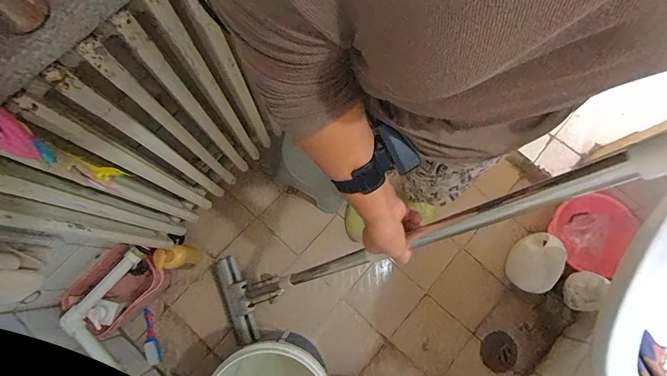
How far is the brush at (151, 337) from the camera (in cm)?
113.0
